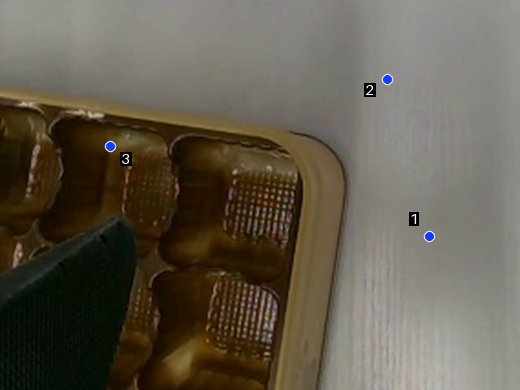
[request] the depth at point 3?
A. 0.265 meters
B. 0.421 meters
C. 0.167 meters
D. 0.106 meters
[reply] A
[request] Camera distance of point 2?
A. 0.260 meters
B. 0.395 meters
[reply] A
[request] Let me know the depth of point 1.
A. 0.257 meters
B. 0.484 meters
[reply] A
